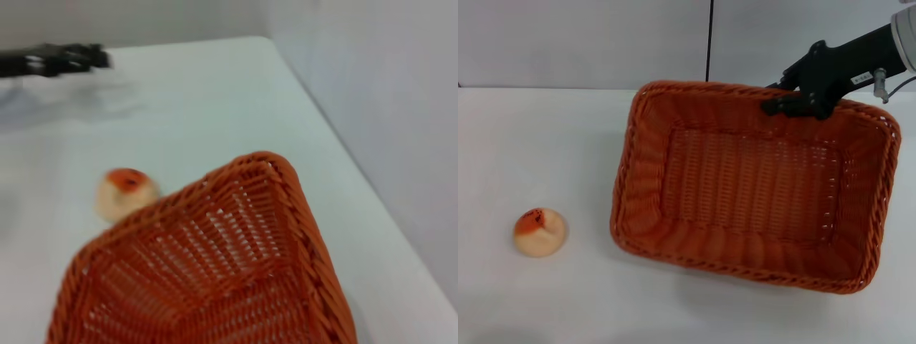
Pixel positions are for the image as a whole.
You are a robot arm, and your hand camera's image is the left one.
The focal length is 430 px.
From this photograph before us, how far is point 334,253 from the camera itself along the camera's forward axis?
1.497ft

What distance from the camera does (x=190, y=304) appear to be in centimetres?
40.1

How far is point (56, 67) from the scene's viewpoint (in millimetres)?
566

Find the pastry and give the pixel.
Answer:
(124,191)

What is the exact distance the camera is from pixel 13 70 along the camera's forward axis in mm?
549

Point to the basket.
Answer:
(215,272)
